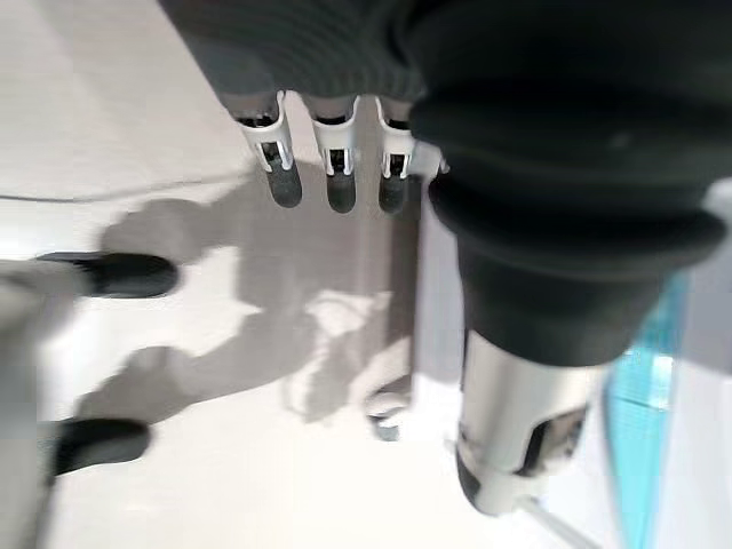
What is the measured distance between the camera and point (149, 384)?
24.22 inches

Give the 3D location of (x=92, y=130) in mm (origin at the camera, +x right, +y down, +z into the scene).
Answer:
(-407, -262, 539)

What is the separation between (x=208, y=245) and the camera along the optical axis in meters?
0.63

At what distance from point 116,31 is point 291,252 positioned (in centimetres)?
41.6

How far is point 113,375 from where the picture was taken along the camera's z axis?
59.1cm

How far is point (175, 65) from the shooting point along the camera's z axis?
57.4 centimetres

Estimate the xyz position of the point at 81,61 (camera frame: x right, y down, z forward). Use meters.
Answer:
(-0.410, -0.357, 0.522)

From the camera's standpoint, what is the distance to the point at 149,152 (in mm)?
574

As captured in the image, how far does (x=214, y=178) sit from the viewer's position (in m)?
0.62

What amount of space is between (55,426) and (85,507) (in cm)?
17.0

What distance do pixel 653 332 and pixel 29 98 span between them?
2.707ft

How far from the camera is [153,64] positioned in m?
0.56

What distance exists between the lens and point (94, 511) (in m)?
0.60

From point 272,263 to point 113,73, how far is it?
36.8 centimetres

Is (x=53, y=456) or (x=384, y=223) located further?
(x=384, y=223)

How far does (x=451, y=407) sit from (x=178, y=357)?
0.48 m

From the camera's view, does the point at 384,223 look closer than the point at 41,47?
No

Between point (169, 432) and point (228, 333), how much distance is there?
0.662 ft

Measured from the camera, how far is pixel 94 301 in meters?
0.57

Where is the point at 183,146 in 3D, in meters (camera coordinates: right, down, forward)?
(-0.296, -0.262, 0.593)
